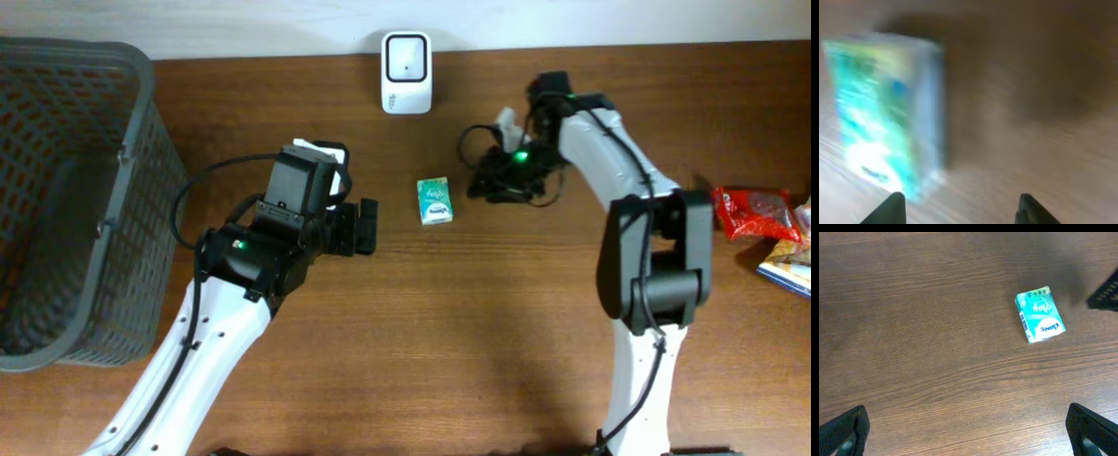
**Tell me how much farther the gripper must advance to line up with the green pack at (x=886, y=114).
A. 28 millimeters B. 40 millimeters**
B

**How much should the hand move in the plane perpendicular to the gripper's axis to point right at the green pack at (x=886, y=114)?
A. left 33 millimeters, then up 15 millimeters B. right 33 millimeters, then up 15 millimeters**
A

